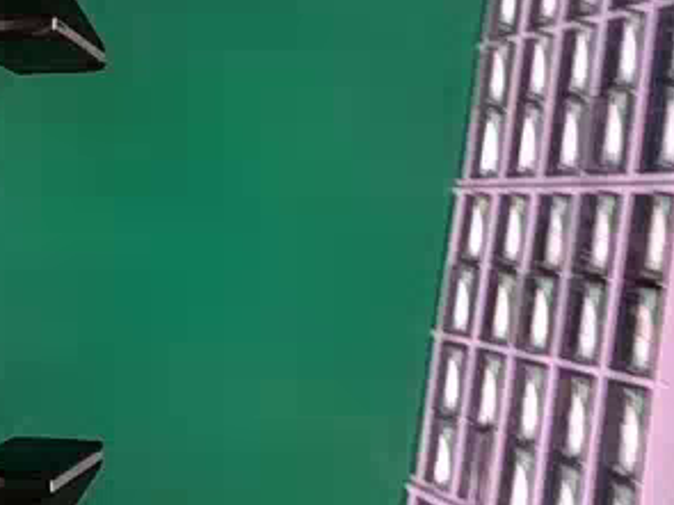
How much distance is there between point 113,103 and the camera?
0.30 metres

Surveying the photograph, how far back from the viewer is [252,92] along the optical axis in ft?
1.21

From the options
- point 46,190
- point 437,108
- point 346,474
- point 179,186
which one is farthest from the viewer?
point 437,108

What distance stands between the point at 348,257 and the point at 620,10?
34.7 cm

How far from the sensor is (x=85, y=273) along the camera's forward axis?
11.91 inches

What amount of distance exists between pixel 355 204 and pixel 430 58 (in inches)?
7.24

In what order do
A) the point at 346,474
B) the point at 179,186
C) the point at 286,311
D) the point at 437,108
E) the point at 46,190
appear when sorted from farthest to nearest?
the point at 437,108
the point at 346,474
the point at 286,311
the point at 179,186
the point at 46,190

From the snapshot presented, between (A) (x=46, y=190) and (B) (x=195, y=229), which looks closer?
(A) (x=46, y=190)

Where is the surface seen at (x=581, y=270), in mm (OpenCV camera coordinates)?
(222, 17, 443)

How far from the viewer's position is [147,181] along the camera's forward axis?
32.2cm

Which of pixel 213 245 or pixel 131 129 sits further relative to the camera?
pixel 213 245

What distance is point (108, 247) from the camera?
12.20 inches

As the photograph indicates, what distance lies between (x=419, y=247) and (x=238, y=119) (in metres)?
0.24

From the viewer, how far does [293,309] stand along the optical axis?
1.362 feet

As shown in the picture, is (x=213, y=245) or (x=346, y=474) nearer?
(x=213, y=245)

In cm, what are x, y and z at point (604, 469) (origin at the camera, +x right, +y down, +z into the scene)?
(22.5, 18.3, 40.7)

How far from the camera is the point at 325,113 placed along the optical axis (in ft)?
1.38

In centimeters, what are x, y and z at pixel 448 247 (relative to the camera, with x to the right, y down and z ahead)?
(12.5, -0.5, 55.1)

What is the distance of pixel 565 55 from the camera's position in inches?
19.32

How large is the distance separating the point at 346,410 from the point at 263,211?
21.1cm

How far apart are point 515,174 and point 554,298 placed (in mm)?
137

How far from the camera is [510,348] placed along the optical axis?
480 millimetres

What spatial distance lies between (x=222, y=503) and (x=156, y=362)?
13.7 cm
